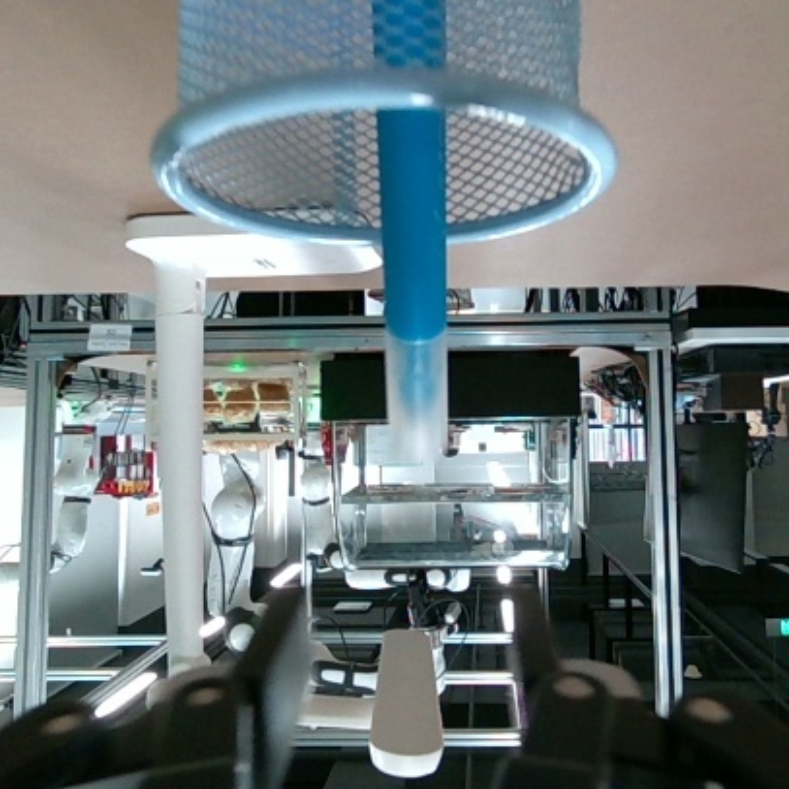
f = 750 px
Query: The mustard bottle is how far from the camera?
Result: No mustard bottle in view, so I can't say.
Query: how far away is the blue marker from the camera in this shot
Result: Around 0.137 meters
